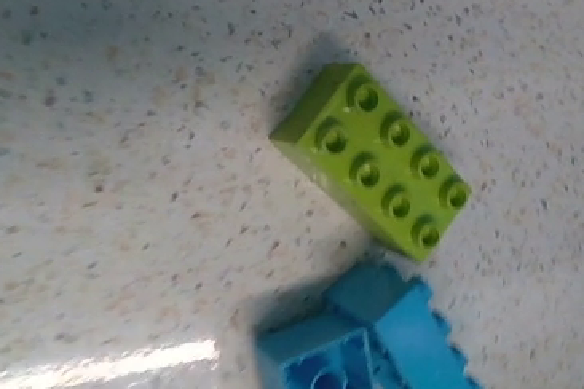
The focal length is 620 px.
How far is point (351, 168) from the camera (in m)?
0.187
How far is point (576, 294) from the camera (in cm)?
27.4
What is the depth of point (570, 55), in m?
0.247
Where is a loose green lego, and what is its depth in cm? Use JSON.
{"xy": [372, 160], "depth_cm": 18.6}
